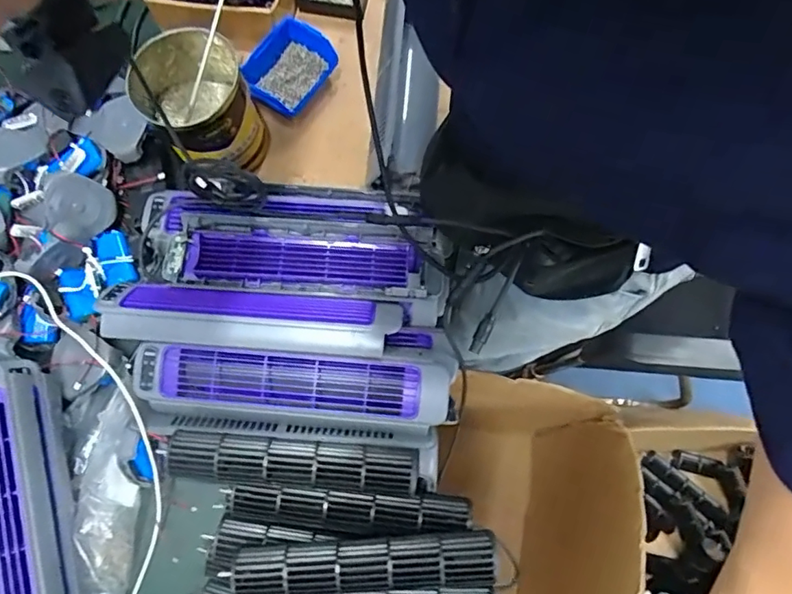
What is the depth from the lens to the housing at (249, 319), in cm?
53.1
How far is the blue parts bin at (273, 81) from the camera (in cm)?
68.8
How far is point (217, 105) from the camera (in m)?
0.562
